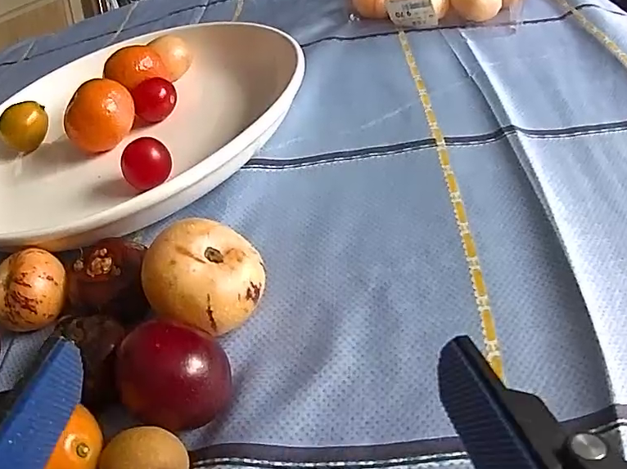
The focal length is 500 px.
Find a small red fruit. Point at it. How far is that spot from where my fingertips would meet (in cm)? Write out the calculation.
Where the fingertips would meet: pixel (262, 348), depth ≈ 12.9 cm
Small red fruit: pixel (145, 161), depth ≈ 25.8 cm
Ahead = object depth − fingertip depth = 25.8 − 12.9 = 12.9 cm
Right of the fingertips ≈ -6.0 cm
Down from the fingertips ≈ -6.2 cm
Total distance = √(ahead² + right² + down²) = √(12.9² + (-6.0)² + (-6.2)²) = 15.5 cm
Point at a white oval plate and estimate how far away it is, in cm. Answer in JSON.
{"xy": [54, 198], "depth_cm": 29.0}
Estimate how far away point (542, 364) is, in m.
0.150
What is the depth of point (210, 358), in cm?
15.8
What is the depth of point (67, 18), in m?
1.275
